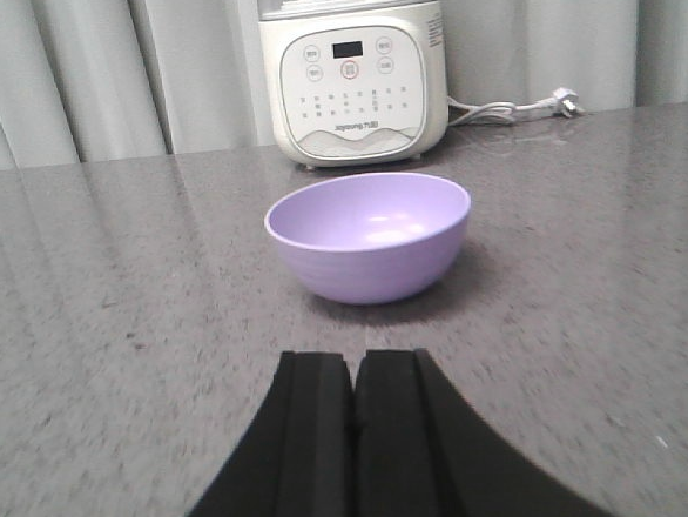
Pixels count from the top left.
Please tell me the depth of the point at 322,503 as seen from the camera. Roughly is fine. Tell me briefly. It's 7 cm away.
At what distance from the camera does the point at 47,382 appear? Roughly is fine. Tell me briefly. Estimated at 35 cm.
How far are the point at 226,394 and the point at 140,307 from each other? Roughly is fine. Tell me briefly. I get 14 cm.
